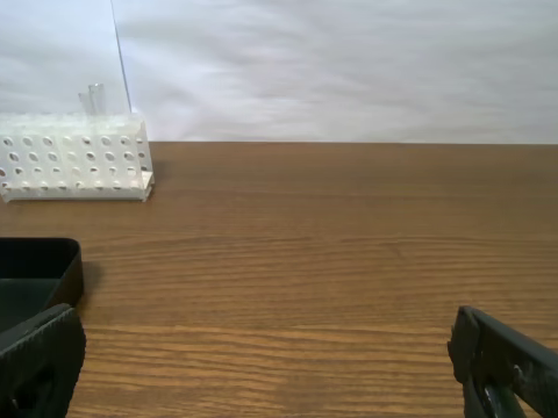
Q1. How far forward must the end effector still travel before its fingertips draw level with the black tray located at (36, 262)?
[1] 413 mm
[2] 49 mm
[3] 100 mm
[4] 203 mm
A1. 4

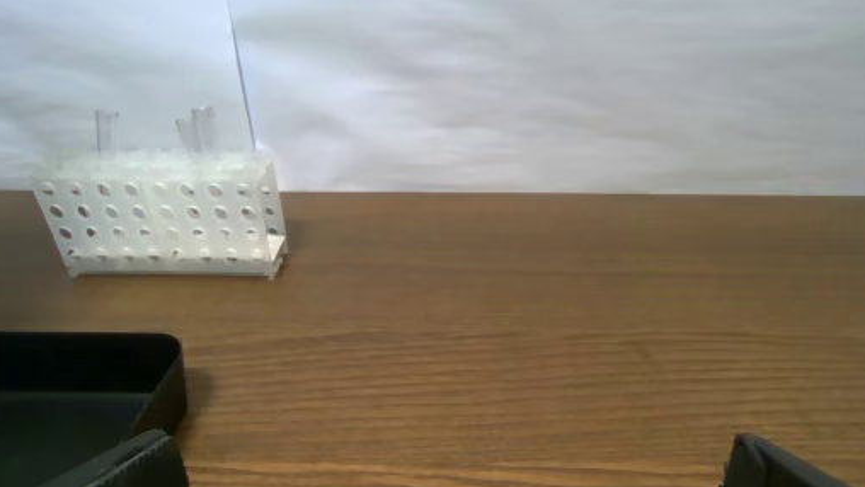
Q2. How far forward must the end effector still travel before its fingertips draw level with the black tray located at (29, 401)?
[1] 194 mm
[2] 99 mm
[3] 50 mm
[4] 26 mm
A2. 1

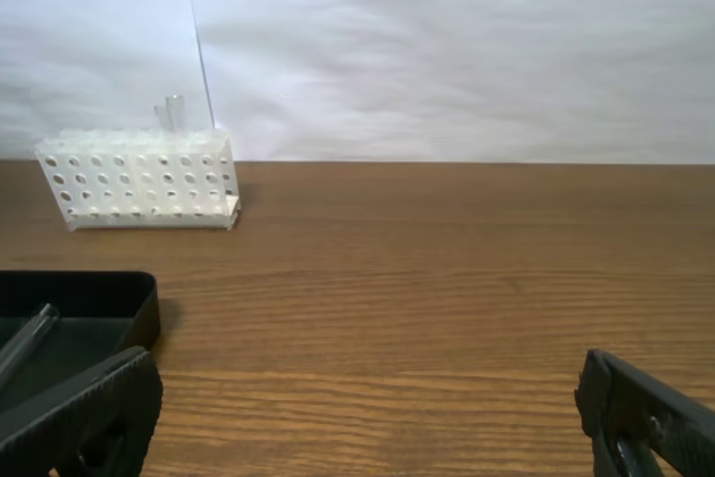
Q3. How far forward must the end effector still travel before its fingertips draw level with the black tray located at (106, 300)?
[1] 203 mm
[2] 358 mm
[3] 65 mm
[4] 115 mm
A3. 1

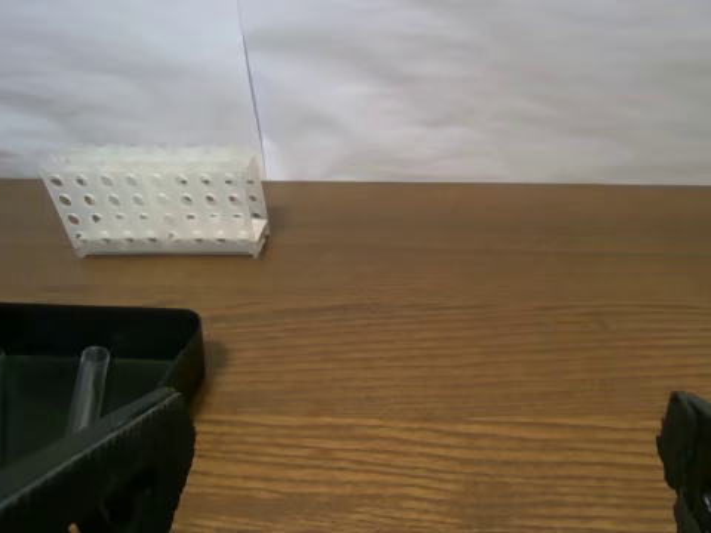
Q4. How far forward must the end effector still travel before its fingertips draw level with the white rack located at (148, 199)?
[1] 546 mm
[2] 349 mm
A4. 2

